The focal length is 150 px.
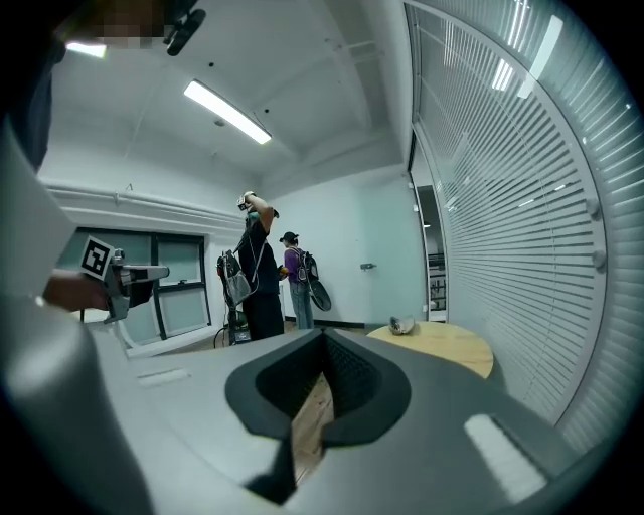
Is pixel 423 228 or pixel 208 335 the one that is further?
pixel 208 335

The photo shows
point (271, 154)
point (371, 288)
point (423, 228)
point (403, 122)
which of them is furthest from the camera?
point (271, 154)

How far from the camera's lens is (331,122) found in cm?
200.0

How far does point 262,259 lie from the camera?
1.075 m

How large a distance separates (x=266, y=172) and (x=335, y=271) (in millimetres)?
2579

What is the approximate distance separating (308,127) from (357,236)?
6.531 feet

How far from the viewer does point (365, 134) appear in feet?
6.765

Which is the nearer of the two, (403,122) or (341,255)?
(403,122)

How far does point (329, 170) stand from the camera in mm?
2351

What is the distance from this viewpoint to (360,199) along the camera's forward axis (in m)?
2.156

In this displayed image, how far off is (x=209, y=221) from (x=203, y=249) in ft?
1.852

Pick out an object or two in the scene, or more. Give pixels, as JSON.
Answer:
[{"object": "glasses case", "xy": [403, 325]}, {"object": "table", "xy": [448, 345]}]

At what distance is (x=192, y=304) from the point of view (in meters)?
2.182

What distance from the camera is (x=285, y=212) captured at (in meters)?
2.745

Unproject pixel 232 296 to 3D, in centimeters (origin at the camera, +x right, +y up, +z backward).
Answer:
(-63.4, -29.2, -93.8)

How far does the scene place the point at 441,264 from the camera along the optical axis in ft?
6.386

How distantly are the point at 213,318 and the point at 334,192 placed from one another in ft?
10.410

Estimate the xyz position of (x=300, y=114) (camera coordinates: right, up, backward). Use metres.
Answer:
(-0.360, 2.099, -1.777)
